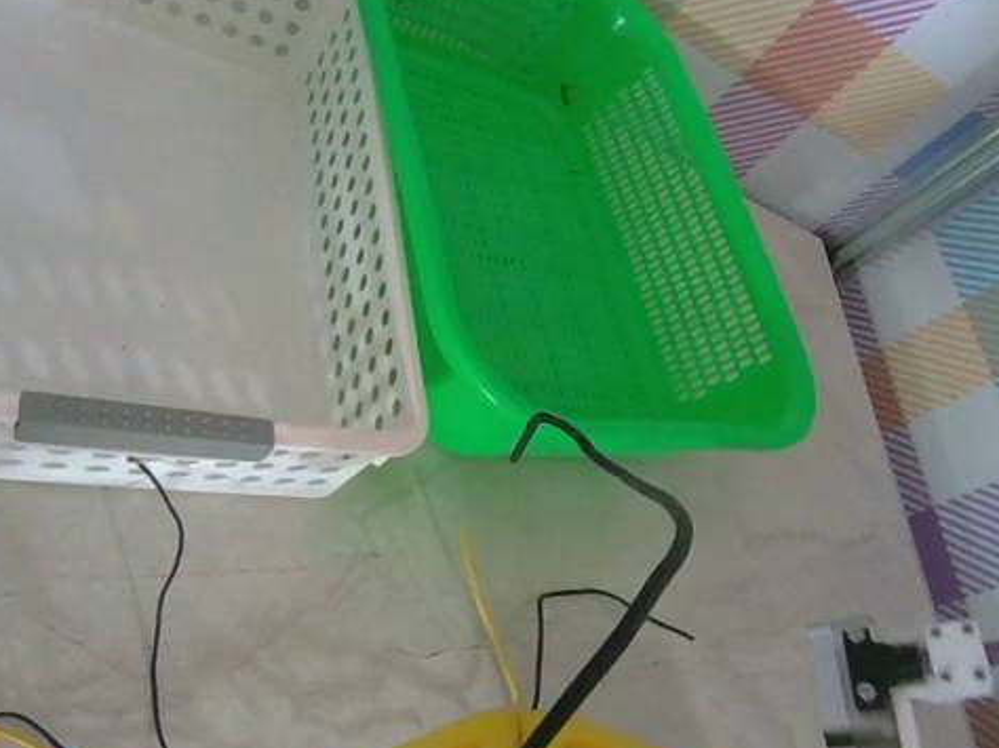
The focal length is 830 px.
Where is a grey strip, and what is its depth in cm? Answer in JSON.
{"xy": [51, 420], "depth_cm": 25.1}
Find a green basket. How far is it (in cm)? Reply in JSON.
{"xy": [599, 289], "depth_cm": 57.3}
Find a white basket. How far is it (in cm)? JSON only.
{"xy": [121, 178], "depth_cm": 39.5}
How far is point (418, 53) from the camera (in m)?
0.567
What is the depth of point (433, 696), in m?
0.376
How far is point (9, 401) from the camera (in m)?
0.246
